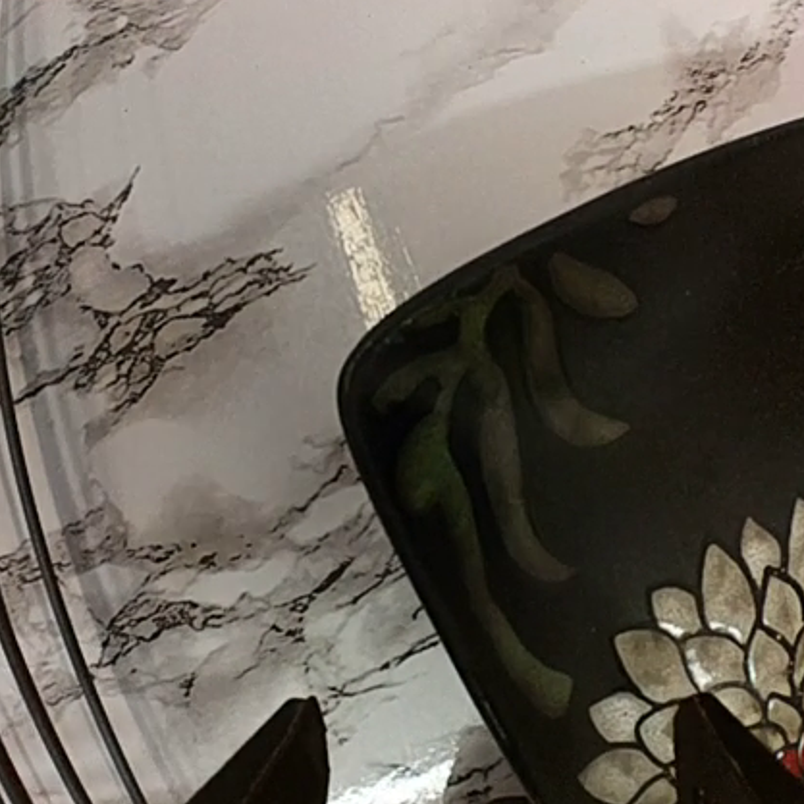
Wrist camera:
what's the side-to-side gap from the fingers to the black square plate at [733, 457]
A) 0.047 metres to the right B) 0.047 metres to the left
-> A) 0.047 metres to the right
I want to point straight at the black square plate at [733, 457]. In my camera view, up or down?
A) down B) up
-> B) up
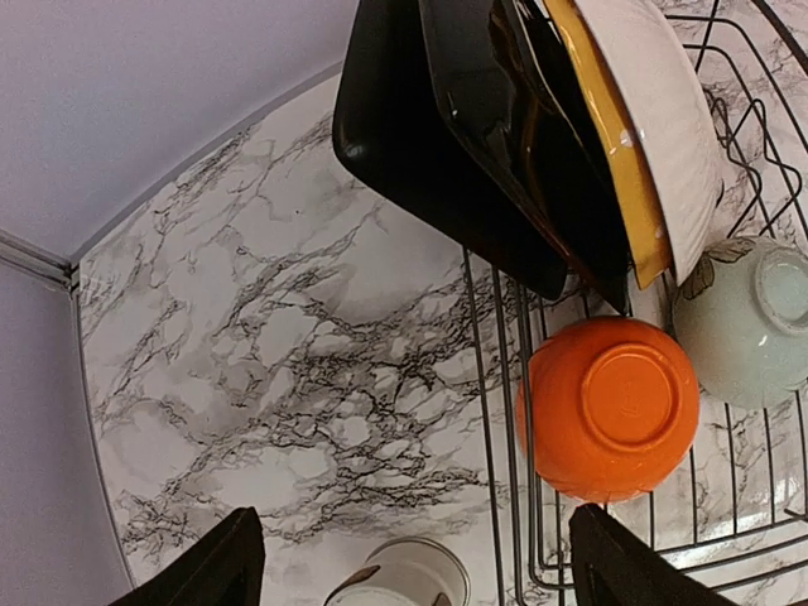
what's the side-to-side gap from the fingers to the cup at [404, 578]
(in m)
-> 0.005 metres to the left
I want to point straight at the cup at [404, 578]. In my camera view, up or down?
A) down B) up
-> A) down
